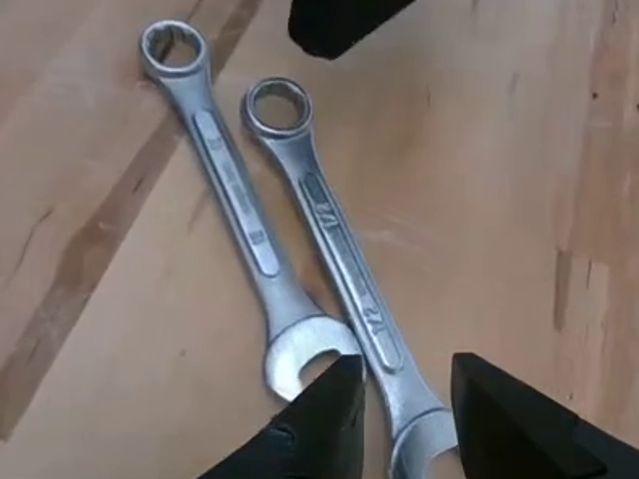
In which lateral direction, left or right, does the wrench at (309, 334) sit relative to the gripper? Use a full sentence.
The lateral correction needed for the wrench at (309, 334) is to the left.
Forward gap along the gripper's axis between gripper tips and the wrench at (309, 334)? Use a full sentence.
Ignoring sideways offset, the wrench at (309, 334) is ahead of the fingertips along the approach axis by 2.3 cm.
